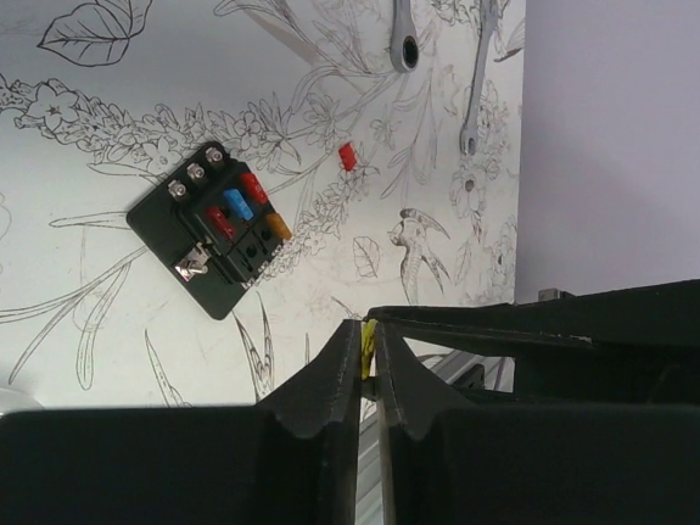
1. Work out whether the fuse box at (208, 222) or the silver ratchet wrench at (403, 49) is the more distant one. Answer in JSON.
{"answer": "silver ratchet wrench"}
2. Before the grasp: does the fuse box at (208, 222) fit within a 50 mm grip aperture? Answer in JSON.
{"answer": false}
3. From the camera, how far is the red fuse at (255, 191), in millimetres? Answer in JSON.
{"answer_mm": 271}
